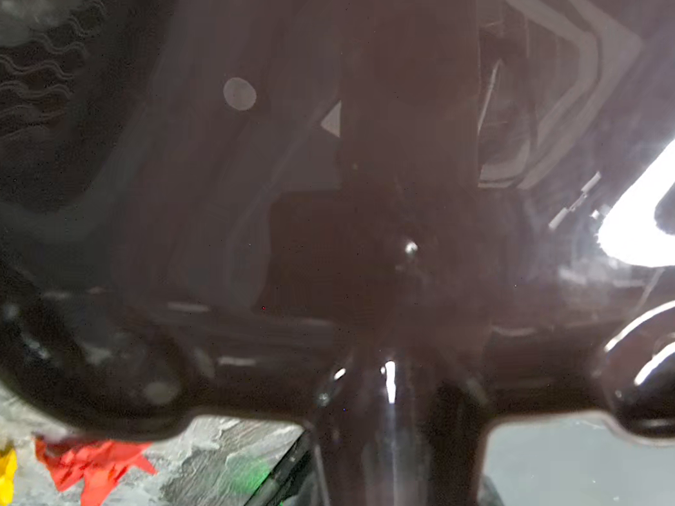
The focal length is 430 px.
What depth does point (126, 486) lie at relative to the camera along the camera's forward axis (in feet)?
1.025

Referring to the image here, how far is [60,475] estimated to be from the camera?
0.933 feet

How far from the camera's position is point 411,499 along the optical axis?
64 mm

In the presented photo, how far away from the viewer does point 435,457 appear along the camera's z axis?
0.185ft

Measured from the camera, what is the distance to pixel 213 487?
1.022ft

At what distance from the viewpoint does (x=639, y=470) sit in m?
0.280

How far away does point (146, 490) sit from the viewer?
1.034ft

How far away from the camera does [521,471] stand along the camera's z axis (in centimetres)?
28.4
